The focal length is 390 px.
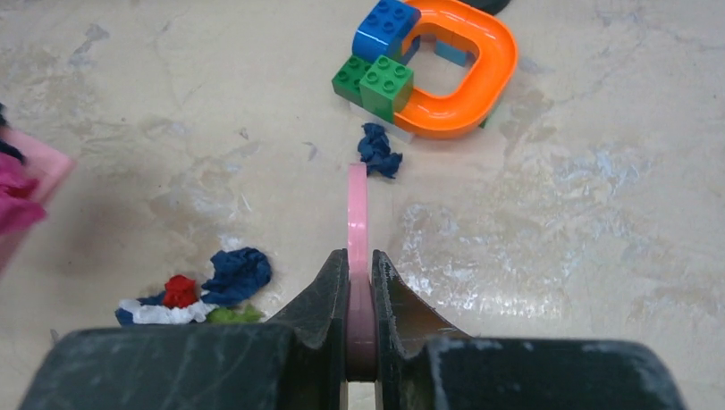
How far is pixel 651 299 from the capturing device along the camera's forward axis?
0.287m

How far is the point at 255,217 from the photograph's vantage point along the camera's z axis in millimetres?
342

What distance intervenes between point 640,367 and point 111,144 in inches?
17.77

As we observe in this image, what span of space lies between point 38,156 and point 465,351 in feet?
1.064

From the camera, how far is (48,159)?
0.261m

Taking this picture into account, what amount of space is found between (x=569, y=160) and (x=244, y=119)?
0.977ft

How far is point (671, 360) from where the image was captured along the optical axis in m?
0.272

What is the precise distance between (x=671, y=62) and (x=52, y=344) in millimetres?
599

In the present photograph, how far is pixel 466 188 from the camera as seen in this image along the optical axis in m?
0.331

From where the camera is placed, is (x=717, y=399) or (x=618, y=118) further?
(x=618, y=118)

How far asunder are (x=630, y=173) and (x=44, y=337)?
0.515 m

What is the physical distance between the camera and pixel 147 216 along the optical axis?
1.162 feet

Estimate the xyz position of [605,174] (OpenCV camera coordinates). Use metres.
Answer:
(0.203, -0.025, 0.322)

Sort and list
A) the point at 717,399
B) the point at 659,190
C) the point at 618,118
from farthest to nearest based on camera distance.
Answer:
the point at 618,118 > the point at 659,190 > the point at 717,399

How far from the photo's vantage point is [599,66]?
355 mm

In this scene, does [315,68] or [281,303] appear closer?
[281,303]

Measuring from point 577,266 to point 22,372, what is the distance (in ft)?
1.515

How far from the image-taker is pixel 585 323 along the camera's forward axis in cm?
28.6

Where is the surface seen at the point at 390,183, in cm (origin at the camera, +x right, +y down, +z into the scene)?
(2.4, -1.8, 33.9)

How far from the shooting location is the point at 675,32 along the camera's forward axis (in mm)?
359

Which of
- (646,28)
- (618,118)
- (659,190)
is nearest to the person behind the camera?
(659,190)

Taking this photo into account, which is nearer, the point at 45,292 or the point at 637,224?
the point at 637,224

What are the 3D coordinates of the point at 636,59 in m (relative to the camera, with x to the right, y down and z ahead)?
(0.252, -0.134, 0.354)
